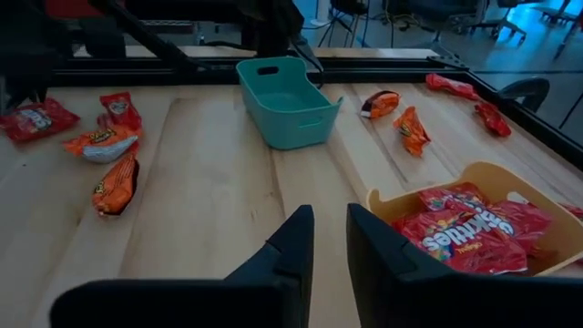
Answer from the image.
Distance from camera: which is greater, the surface at <41, 241> or the surface at <159, 101>?
The surface at <159, 101>
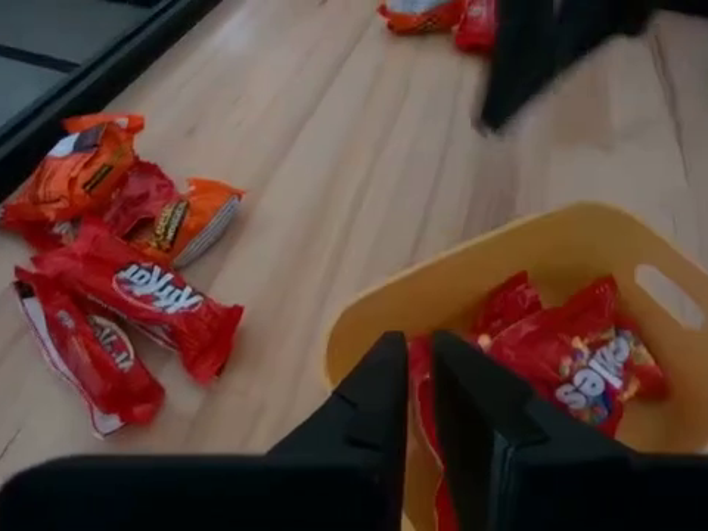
Distance from camera: which is greater, the surface at <9, 300> or the surface at <511, 127>?
The surface at <511, 127>
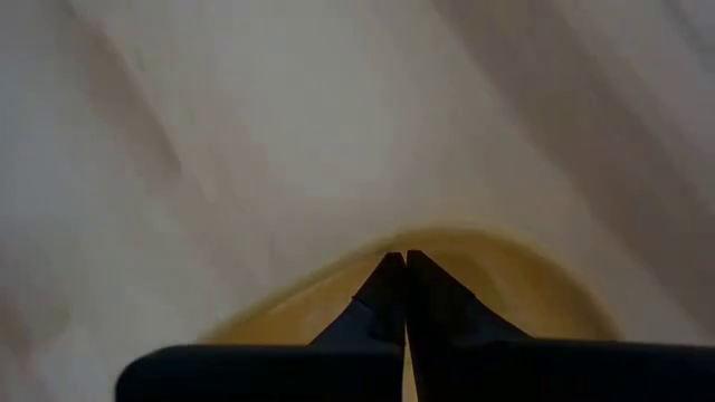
Distance from camera: which is greater, the surface at <688, 299> or the surface at <280, 303>?
The surface at <280, 303>
